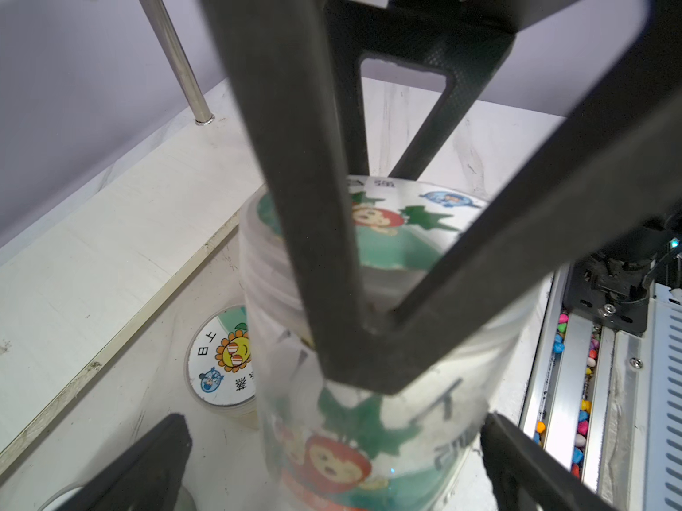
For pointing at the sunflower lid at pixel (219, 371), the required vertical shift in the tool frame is down.
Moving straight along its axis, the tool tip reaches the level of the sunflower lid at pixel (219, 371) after 0.110 meters.
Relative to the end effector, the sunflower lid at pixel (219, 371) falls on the left.
